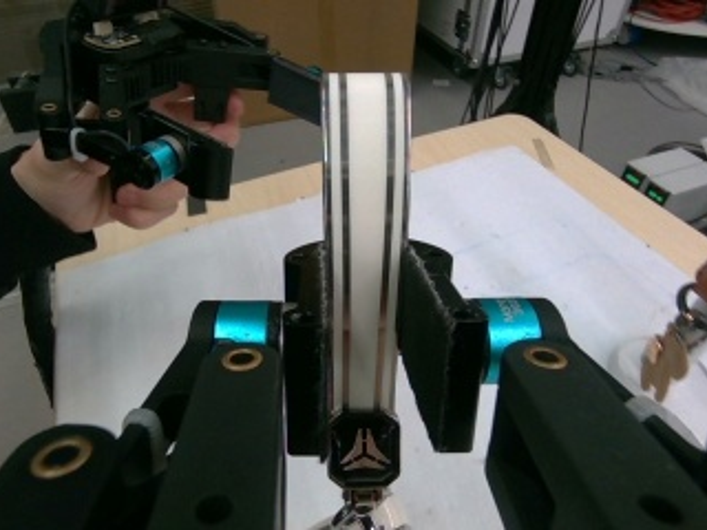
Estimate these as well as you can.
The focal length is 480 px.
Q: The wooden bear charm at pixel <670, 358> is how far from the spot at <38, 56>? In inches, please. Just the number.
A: 101.9
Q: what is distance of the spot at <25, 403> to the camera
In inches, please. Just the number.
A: 43.3
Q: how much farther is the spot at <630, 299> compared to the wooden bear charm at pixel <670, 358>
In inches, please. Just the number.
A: 4.2
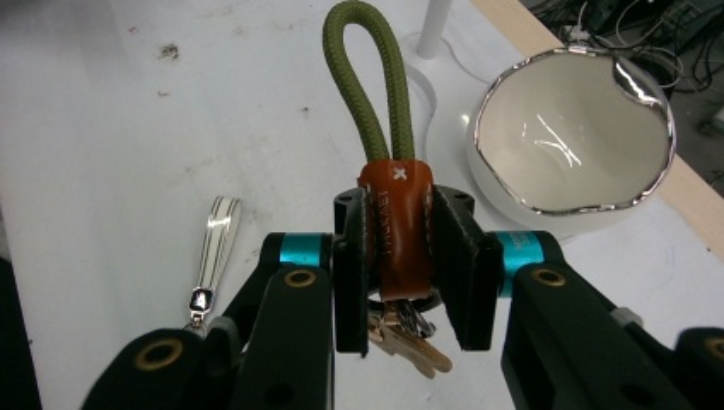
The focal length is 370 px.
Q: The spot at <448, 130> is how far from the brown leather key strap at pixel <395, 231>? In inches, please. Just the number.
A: 10.4
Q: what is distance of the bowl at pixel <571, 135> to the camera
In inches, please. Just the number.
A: 12.1
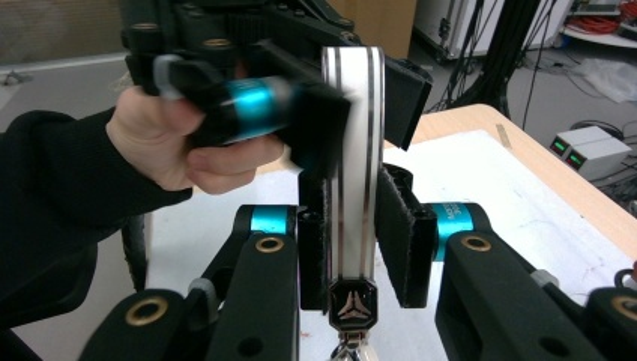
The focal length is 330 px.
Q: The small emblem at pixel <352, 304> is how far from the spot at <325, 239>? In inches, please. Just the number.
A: 0.8
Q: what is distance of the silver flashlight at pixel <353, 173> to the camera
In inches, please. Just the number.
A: 3.3
